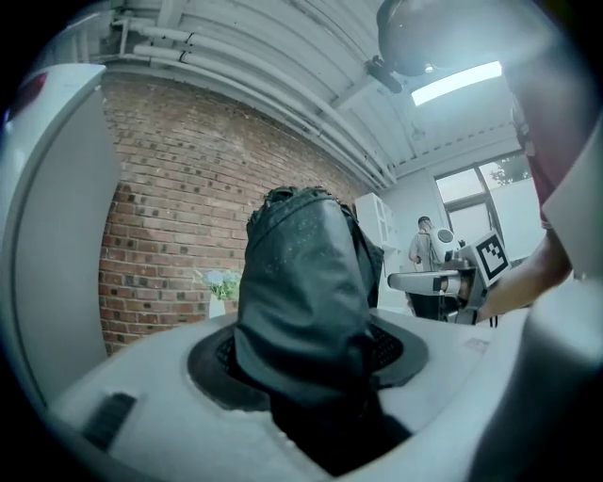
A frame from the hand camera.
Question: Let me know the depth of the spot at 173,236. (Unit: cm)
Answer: It's about 58.4 cm away.

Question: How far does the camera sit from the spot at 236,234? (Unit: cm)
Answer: The spot at 236,234 sits about 81.1 cm away.

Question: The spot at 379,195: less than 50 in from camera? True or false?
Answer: false

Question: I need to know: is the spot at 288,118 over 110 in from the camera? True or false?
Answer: false

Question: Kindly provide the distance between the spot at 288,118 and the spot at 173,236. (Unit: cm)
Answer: The distance is about 156.9 cm.

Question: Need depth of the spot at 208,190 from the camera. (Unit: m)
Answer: It's 0.736 m away.

